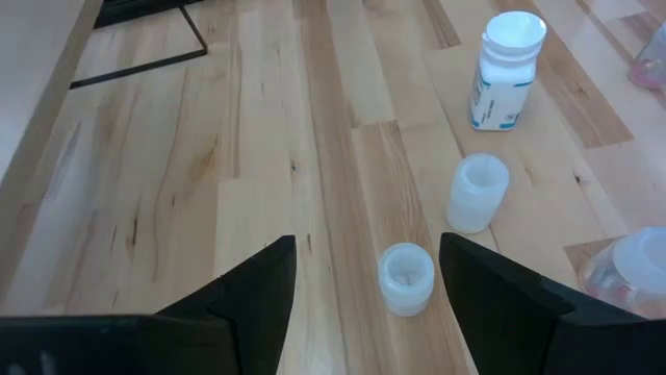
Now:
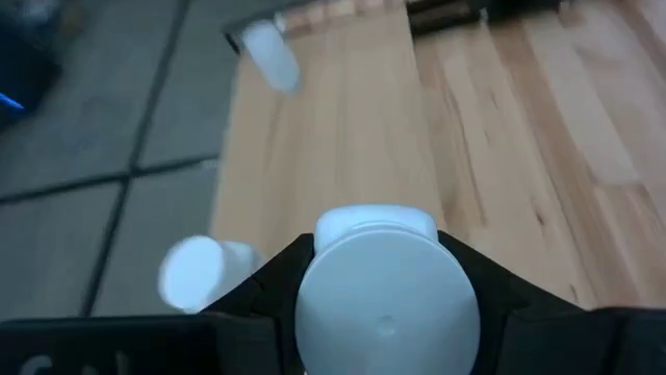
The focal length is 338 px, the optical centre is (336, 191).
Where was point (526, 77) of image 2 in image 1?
[312, 27]
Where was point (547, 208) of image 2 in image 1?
[303, 153]
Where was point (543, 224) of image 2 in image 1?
[296, 171]
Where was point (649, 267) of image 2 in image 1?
[387, 204]
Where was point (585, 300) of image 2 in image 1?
[318, 251]
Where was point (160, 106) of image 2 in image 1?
hidden
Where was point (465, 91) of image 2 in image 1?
[252, 42]
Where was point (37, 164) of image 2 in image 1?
out of view
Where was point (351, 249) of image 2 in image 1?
moved
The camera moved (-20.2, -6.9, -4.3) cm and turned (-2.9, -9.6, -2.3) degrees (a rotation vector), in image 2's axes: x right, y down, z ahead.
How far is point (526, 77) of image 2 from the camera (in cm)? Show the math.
Same point in image 1: (312, 27)
Lens distortion: small
Without the rotation = (312, 27) rotated by (2.9, 9.6, 2.3) degrees = (376, 5)
Disparity in x = 376 - 526 = -150 px
Pixels from centre = 376 - 336 = 40 px
Depth = (focal length * move right - pixels from centre * move ahead) / disparity = (338 * (-20.2) - 40 * (-4.3)) / (-150) = (-6827.6 - (-172)) / (-150) = -6655.6 / (-150) = 44.4 cm
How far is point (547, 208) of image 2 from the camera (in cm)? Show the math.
Same point in image 1: (303, 153)
Lens distortion: small
Without the rotation = (303, 153) rotated by (2.9, 9.6, 2.3) degrees = (362, 135)
Disparity in x = 362 - 547 = -185 px
Pixels from centre = 362 - 336 = 26 px
Depth = (focal length * move right - pixels from centre * move ahead) / disparity = (338 * (-20.2) - 26 * (-4.3)) / (-185) = (-6827.6 - (-111.8)) / (-185) = -6715.8 / (-185) = 36.3 cm
